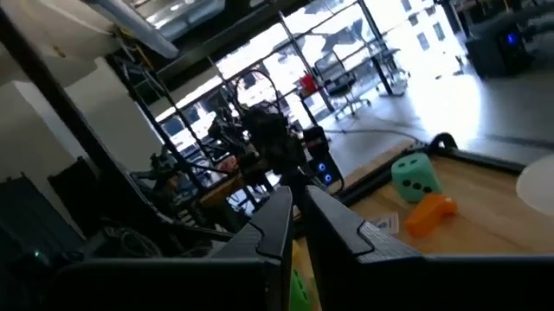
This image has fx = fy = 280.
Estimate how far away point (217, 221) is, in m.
2.030
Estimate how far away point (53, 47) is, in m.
2.855
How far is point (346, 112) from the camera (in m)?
4.711
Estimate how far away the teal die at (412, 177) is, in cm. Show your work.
Actual span ≈ 8.5 cm
Endpoints: (395, 185), (433, 170)
Span in the image = √((433 - 395)² + (185 - 170)²) = 41 px
Distance from the camera = focal length · actual span / span in the image = 280 · 8.5 / 41 = 58.0 cm
